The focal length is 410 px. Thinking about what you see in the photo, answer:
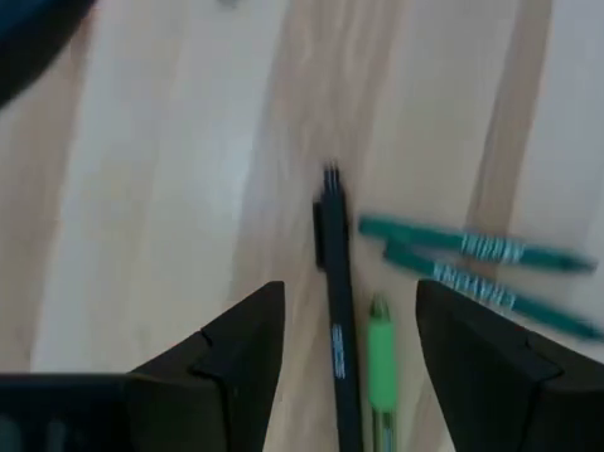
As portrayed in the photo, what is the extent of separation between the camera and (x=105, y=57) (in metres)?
0.185

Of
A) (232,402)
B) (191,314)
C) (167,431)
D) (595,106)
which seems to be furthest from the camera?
(191,314)

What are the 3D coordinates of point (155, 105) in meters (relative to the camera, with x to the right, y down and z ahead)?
(-0.064, -0.053, 0.181)

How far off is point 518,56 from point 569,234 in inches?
2.80

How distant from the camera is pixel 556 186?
0.498 ft

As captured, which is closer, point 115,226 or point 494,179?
point 494,179

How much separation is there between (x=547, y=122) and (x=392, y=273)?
8.3cm

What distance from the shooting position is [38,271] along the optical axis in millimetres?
195

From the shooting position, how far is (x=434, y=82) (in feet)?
0.521

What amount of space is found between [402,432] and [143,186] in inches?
6.03

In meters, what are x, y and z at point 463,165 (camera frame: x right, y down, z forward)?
(0.063, -0.024, 0.158)

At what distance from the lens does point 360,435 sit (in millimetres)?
164

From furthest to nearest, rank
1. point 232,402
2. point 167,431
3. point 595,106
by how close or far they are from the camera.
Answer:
point 595,106
point 232,402
point 167,431

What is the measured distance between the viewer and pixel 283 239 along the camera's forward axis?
0.172m

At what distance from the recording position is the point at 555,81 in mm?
151

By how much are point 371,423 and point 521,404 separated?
0.390ft

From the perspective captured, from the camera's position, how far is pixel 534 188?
153 mm

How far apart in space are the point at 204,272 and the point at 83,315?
0.209ft

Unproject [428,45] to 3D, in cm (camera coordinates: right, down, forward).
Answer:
(5.0, -7.1, 15.9)

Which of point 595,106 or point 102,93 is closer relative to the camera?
point 595,106

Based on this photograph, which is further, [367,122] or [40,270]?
[40,270]

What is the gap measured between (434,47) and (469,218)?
0.069m

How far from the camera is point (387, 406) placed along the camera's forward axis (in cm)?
16.1
